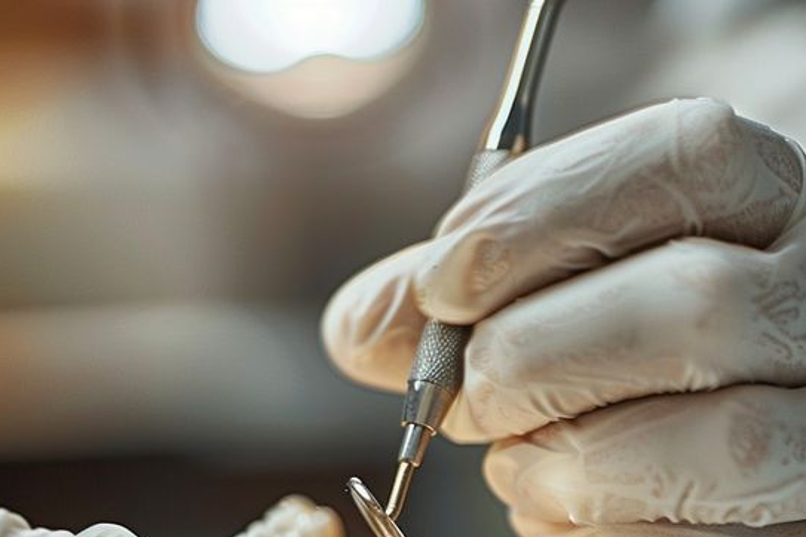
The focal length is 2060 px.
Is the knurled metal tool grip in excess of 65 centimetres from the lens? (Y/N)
N

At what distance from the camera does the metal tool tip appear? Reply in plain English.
Maybe 25.1 centimetres.

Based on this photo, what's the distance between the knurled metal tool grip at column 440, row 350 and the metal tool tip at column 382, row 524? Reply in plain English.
The distance is about 2.6 centimetres.

